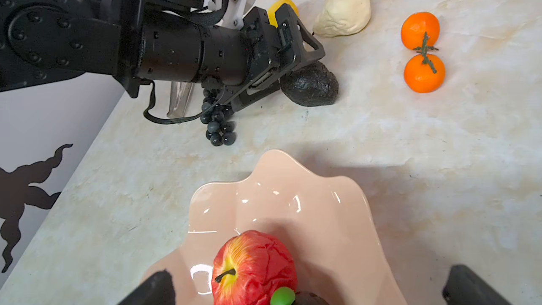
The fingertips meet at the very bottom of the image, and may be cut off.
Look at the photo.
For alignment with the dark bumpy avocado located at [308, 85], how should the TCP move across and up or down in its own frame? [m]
0.003 right / 0.035 down
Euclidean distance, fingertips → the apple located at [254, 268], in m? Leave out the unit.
0.153
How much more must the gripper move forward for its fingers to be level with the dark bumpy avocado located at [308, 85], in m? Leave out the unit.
0.273
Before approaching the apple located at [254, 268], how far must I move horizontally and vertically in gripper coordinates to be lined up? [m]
0.042 left / 0.114 down
